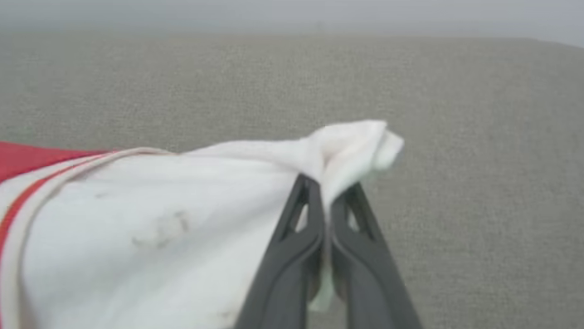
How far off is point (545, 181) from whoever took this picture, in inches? 11.8 in
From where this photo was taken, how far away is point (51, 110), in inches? 15.0 in
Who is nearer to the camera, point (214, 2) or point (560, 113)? point (560, 113)
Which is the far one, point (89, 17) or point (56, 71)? point (89, 17)
